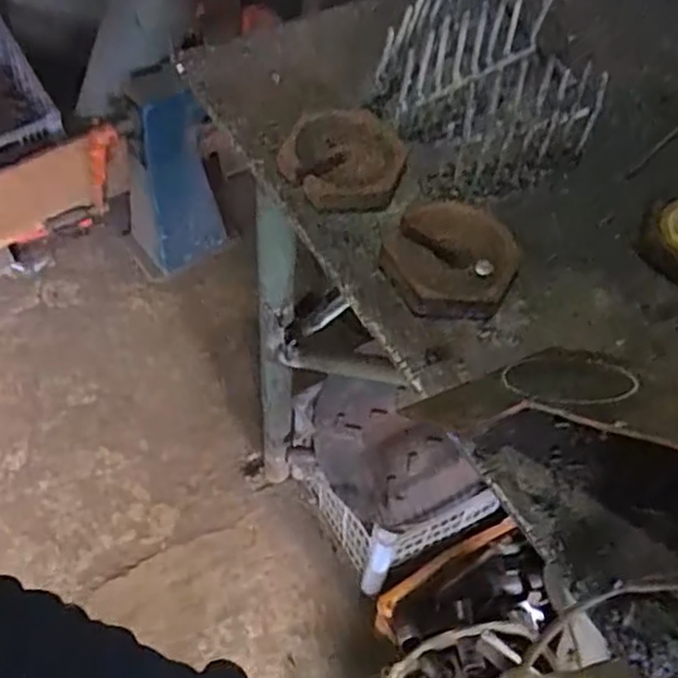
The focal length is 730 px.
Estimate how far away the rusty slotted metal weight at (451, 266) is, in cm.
57.4
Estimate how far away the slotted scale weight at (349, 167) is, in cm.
62.2
